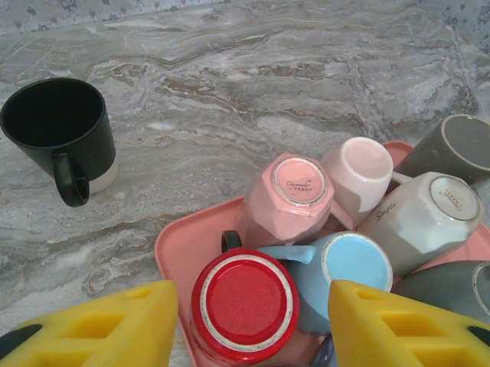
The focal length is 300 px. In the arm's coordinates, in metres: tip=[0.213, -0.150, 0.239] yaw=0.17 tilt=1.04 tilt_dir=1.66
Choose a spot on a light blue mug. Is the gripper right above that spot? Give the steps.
Light blue mug: pixel (342, 255)
Where the gripper would land: (228, 343)
Error right in the picture: about 0.085 m
Error up in the picture: about 0.059 m
Picture right, in the arm's axes = (cos(yaw), sin(yaw)) = (cos(0.17), sin(0.17)) = (0.986, 0.169)
Picture up, in the arm's axes = (-sin(yaw), cos(yaw)) = (-0.169, 0.986)
Move = error right * picture right + error up * picture up = 0.085 * (0.986, 0.169) + 0.059 * (-0.169, 0.986) = (0.074, 0.073) m
Target = tip + move = (0.213, -0.150) + (0.074, 0.073) = (0.287, -0.077) m
Distance to move = sqrt(0.074^2 + 0.073^2) = 0.104 m
Lined up (within 0.02 m)? 0.104 >= 0.02, so no
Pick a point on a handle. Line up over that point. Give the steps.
Handle: pixel (70, 177)
Where the gripper would land: (228, 343)
Error right in the picture: about -0.143 m
Error up in the picture: about 0.126 m
Picture right, in the arm's axes = (cos(yaw), sin(yaw)) = (cos(0.17), sin(0.17)) = (0.986, 0.169)
Picture up, in the arm's axes = (-sin(yaw), cos(yaw)) = (-0.169, 0.986)
Move = error right * picture right + error up * picture up = -0.143 * (0.986, 0.169) + 0.126 * (-0.169, 0.986) = (-0.162, 0.100) m
Target = tip + move = (0.213, -0.150) + (-0.162, 0.100) = (0.051, -0.050) m
Distance to move = sqrt((-0.162)^2 + 0.100^2) = 0.190 m
Lined up before the move (within 0.02 m)? 0.190 >= 0.02, so no
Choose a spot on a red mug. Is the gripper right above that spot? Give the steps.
Red mug: pixel (243, 298)
Where the gripper would land: (228, 343)
Error right in the picture: about 0.010 m
Error up in the picture: about 0.031 m
Picture right, in the arm's axes = (cos(yaw), sin(yaw)) = (cos(0.17), sin(0.17)) = (0.986, 0.169)
Picture up, in the arm's axes = (-sin(yaw), cos(yaw)) = (-0.169, 0.986)
Move = error right * picture right + error up * picture up = 0.010 * (0.986, 0.169) + 0.031 * (-0.169, 0.986) = (0.005, 0.032) m
Target = tip + move = (0.213, -0.150) + (0.005, 0.032) = (0.218, -0.118) m
Distance to move = sqrt(0.005^2 + 0.032^2) = 0.032 m
Lined up (within 0.02 m)? 0.032 >= 0.02, so no
